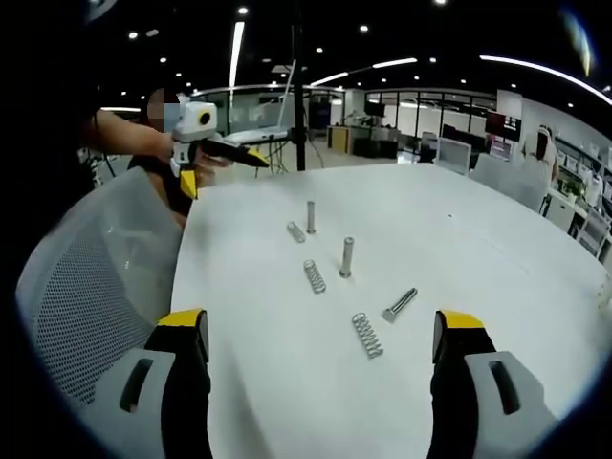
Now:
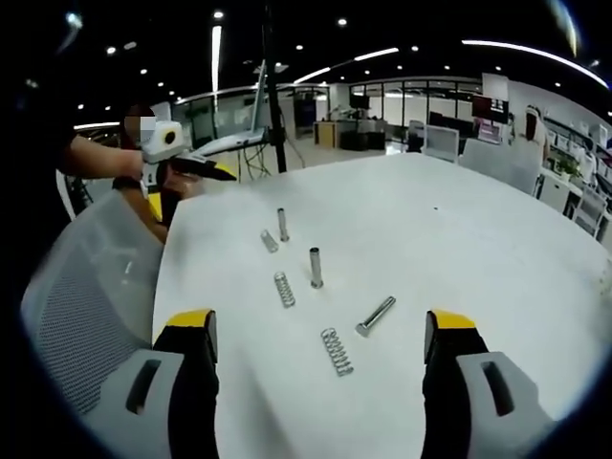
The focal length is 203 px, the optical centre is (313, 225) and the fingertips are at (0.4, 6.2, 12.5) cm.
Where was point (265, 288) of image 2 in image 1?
[294, 275]
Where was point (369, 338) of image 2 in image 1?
[394, 324]
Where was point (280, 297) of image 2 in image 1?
[310, 284]
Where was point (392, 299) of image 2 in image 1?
[414, 291]
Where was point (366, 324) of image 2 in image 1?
[393, 310]
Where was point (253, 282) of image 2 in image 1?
[282, 270]
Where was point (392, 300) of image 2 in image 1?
[414, 291]
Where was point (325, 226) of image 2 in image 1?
[348, 222]
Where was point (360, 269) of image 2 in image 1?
[383, 262]
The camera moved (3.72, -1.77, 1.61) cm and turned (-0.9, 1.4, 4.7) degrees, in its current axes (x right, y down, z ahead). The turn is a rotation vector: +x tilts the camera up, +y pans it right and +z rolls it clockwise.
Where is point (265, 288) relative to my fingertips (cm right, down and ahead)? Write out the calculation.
In image 1: (294, 275)
Lens distortion: too large to triangulate
Depth by eye ≈ 25.7 cm
Right of the camera ≈ -6.5 cm
Down from the camera ≈ 8.4 cm
From the fingertips = (right, down, depth) - fingertips = (-6.5, 8.4, 25.7) - (0.4, 6.2, 12.5) = (-6.9, 2.2, 13.2) cm
Between the fingers? no
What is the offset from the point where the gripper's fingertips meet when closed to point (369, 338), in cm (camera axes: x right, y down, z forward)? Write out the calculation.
In image 1: (394, 324)
Lens distortion: too large to triangulate
Depth by eye ≈ 18.5 cm
Right of the camera ≈ 5.9 cm
Down from the camera ≈ 11.9 cm
From the fingertips = (right, down, depth) - fingertips = (5.9, 11.9, 18.5) - (0.4, 6.2, 12.5) = (5.5, 5.7, 6.0) cm
Between the fingers? no
